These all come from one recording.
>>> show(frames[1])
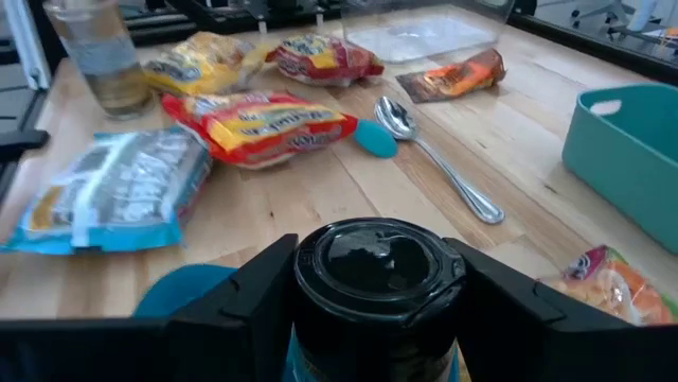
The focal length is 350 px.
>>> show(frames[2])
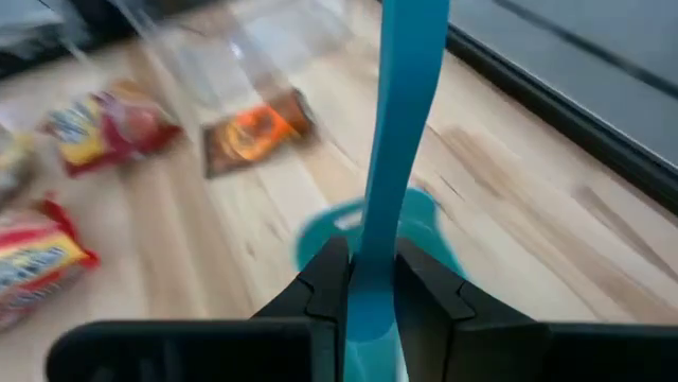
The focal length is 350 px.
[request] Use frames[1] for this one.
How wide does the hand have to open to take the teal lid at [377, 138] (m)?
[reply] Around 0.045 m.
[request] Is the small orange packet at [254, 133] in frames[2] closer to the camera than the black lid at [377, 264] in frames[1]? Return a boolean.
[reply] False
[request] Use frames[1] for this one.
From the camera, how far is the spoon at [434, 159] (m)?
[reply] Around 0.321 m.
